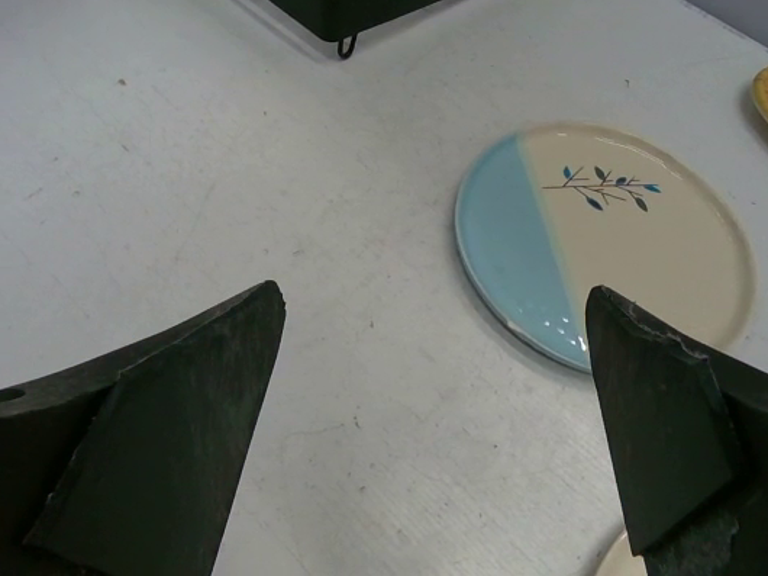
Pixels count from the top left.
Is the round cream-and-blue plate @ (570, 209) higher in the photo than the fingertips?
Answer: Yes.
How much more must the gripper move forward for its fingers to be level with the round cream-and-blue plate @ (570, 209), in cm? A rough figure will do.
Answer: 18 cm more.
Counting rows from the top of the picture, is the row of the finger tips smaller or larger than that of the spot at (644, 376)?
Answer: The row number is smaller for the finger tips.
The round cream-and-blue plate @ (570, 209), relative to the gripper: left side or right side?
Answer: That's right.
